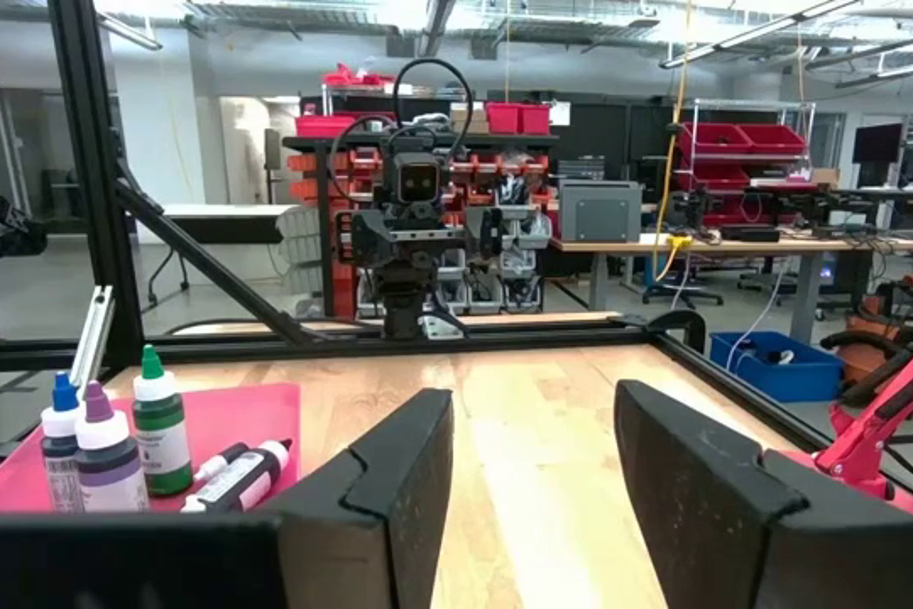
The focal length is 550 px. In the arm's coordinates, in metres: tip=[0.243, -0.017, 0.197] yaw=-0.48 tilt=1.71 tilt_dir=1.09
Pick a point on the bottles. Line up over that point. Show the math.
Bottles: at (110, 444)
Spot straight below the gripper: below the picture
Offset right in the picture ≈ -0.247 m
Offset up in the picture ≈ 0.215 m
Picture right, in the arm's axes = (cos(yaw), sin(yaw)) = (cos(-0.48), sin(-0.48)) = (0.887, -0.462)
Picture up, in the arm's axes = (-sin(yaw), cos(yaw)) = (0.462, 0.887)
Move = offset right × picture right + offset up × picture up = -0.247 × (0.887, -0.462) + 0.215 × (0.462, 0.887) = (-0.120, 0.305) m
Goal = tip + move = (0.243, -0.017) + (-0.120, 0.305) = (0.123, 0.288) m
Distance to move = √((-0.120)² + 0.305²) = 0.328 m
Lined up before the move (within 0.02 m)? 0.328 ≥ 0.02, so no
